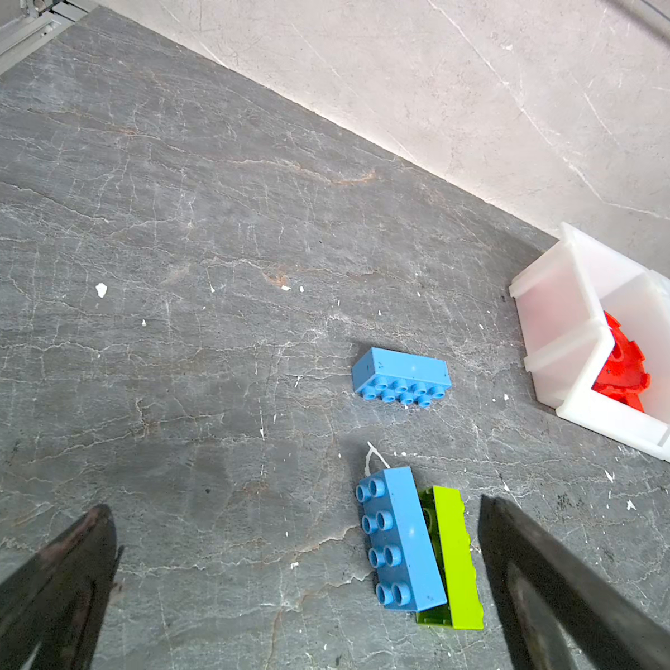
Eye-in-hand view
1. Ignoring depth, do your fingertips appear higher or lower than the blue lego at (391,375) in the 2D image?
Lower
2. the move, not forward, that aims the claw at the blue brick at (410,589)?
5.5 cm to the right, 11.3 cm down
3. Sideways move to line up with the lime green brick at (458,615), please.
8.0 cm to the right
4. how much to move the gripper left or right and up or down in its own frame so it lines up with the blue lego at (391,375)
6.2 cm to the right, 6.0 cm down
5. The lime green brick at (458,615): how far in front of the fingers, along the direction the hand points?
Around 4.5 cm
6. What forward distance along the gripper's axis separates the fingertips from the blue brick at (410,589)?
Around 5.0 cm
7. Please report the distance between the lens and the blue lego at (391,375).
Around 25.5 cm
